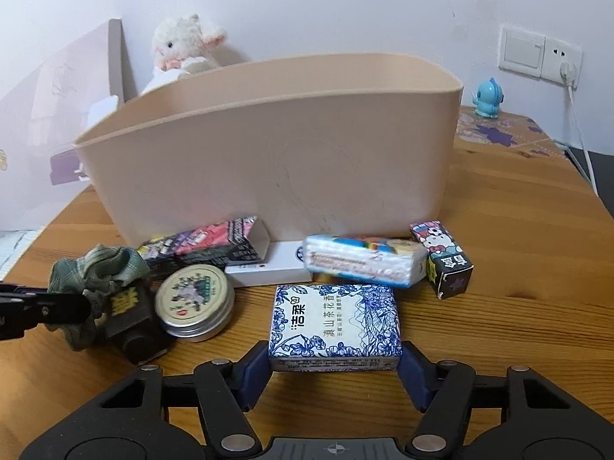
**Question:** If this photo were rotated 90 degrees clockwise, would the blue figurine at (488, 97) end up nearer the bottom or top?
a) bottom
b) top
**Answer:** a) bottom

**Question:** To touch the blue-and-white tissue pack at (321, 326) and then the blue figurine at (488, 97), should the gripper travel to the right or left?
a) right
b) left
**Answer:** a) right

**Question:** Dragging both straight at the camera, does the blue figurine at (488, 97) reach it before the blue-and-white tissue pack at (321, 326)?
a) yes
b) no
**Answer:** b) no

